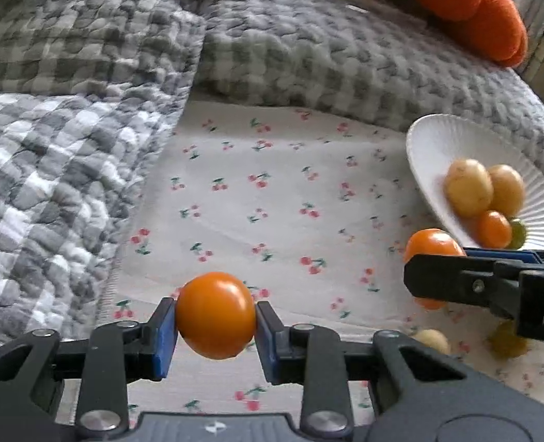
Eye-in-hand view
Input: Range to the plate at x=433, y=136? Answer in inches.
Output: I'd say 13.1 in.
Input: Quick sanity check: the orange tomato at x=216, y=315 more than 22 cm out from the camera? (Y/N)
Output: N
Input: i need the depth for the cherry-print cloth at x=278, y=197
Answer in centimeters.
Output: Approximately 28.1 cm.
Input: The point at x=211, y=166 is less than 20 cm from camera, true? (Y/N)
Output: N
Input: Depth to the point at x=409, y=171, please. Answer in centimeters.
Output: Somewhere near 34.0 cm.
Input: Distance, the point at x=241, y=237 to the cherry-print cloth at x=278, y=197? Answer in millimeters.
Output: Just about 47 mm.
